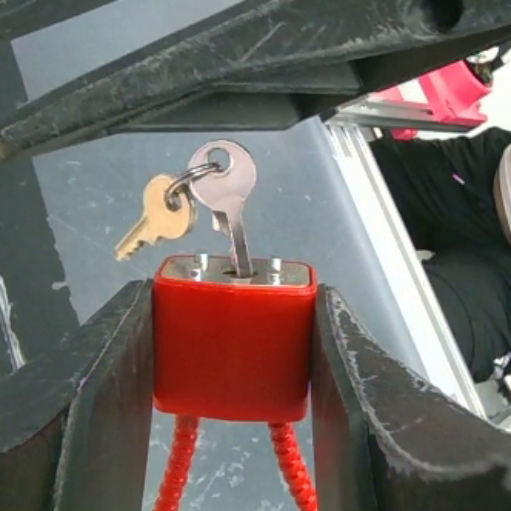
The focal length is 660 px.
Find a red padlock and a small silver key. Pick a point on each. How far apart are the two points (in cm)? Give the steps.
Red padlock: pixel (203, 310), depth ≈ 12.2 cm
Small silver key: pixel (220, 190), depth ≈ 13.6 cm
Difference in the image plane ≈ 2.2 cm
Depth difference = 13.6 − 12.2 = 1.4 cm
Distance = √(difference in the image plane² + depth difference²) = √(2.2² + 1.4²) = 2.6 cm
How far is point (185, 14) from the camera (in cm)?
70.1
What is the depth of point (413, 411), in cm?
7.6
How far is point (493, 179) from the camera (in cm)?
112.9
